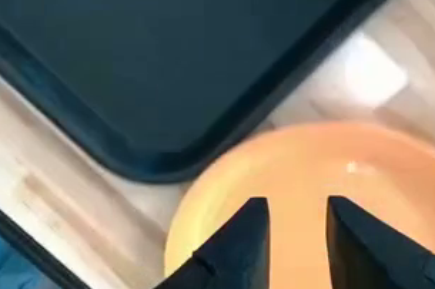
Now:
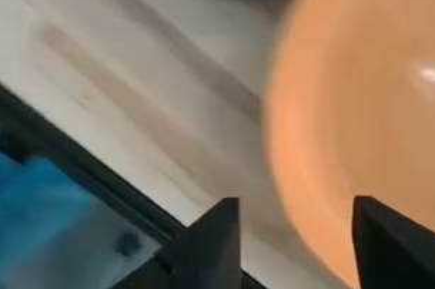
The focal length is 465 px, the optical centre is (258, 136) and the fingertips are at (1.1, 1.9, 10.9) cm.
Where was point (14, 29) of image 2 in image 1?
[8, 176]
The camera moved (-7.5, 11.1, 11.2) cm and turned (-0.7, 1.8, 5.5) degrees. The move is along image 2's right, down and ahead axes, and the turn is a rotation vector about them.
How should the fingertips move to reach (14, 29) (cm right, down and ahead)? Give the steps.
Same point in image 1: (8, 176)
Lens distortion: small
Without the rotation = (8, 176) rotated by (0.7, -1.8, -5.5) degrees = (-6, 196)
Disparity in y = 196 − 29 = 167 px
Pixels from centre = 196 − 136 = 60 px
Depth = (focal length × move down − pixels from centre × move ahead) / disparity = (465 × 11.1 − 60 × 11.2) / 167 = (5161.5 − 672) / 167 = 4489.5 / 167 = 26.9 cm
Right of the camera ≈ -14.3 cm
Down from the camera ≈ -6.3 cm
Offset = (right, down, depth) − fingertips = (-14.3, -6.3, 26.9) − (1.1, 1.9, 10.9) = (-15.4, -8.2, 16.0) cm
Would the fingertips close on that exact spot? no
